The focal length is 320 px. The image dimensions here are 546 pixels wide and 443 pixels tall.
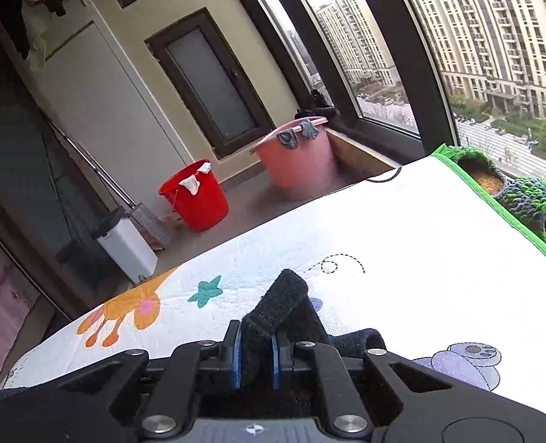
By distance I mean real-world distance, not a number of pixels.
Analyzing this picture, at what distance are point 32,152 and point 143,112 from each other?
2.623 ft

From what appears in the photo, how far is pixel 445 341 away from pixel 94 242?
7.299ft

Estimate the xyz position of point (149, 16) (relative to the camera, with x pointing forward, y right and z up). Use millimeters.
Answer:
(1658, -755, 1335)

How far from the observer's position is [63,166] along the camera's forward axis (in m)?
1.85

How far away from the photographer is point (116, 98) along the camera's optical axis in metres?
1.80

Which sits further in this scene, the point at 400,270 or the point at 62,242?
the point at 62,242

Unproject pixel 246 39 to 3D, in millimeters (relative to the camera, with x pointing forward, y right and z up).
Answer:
(1836, -153, 1171)

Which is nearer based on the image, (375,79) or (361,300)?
(361,300)

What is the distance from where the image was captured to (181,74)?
1.88 metres

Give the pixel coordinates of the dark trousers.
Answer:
[286,305]

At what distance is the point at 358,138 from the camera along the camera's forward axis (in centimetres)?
130.1

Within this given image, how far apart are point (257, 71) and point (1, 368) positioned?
2.33 metres

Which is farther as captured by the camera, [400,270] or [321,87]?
[321,87]

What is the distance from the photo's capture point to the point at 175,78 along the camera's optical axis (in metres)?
1.88

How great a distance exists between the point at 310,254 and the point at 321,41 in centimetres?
125.9

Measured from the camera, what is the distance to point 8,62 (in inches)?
57.82

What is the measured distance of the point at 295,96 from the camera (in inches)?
79.36

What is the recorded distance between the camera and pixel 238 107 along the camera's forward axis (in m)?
2.03
